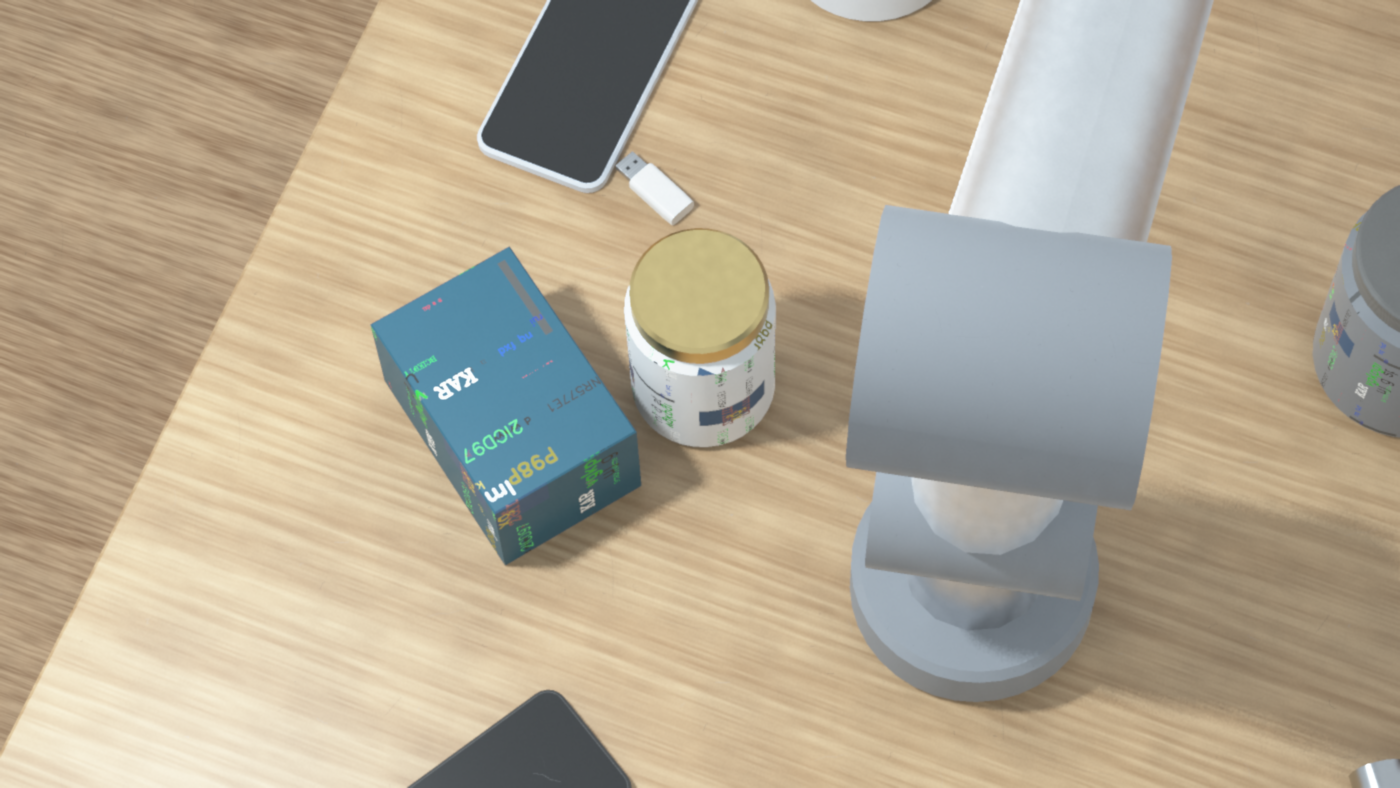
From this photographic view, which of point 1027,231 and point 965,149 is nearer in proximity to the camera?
point 1027,231

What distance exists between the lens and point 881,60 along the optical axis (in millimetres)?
1698

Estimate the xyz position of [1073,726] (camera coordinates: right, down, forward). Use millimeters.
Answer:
(176, 157, 1546)

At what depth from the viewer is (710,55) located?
1702mm

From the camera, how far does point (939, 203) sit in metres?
1.663

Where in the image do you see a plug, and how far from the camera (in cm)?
(655, 188), 166.0 cm

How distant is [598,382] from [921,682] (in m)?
0.207

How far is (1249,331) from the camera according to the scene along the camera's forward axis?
1630mm

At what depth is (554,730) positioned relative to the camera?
5.059 feet

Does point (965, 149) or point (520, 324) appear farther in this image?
point (965, 149)

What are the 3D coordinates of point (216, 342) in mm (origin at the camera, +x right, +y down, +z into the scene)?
(-241, -26, 1639)

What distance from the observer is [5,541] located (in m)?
2.526

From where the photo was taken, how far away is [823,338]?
1.633m

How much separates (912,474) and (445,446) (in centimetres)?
49.4

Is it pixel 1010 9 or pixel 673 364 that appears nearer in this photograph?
pixel 673 364

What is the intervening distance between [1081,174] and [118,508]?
154.4 centimetres

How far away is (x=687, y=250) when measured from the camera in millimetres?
1533

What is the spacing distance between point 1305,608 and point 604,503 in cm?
34.0
